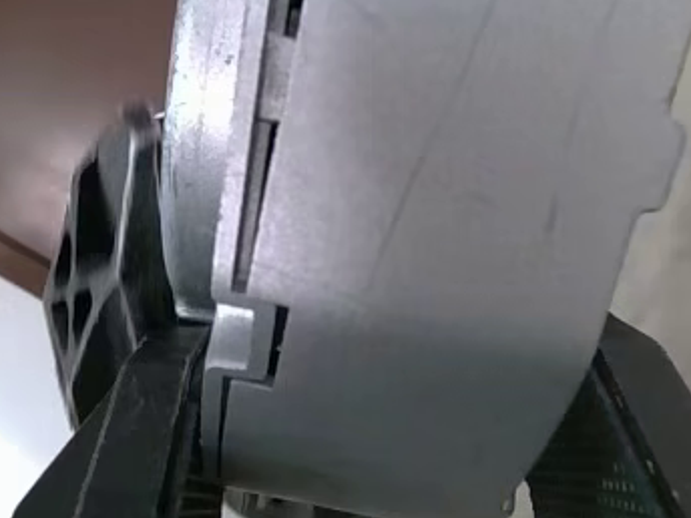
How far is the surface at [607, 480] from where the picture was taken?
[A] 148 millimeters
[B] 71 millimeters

[B]

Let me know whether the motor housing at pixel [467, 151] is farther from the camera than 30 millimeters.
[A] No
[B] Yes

[B]

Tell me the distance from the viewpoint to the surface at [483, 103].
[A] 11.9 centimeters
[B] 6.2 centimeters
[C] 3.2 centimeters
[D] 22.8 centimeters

[B]

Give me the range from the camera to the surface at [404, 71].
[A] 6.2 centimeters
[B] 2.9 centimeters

[A]

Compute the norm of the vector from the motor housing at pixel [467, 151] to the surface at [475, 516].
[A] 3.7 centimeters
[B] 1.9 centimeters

[A]

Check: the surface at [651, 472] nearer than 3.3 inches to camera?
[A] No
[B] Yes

[B]

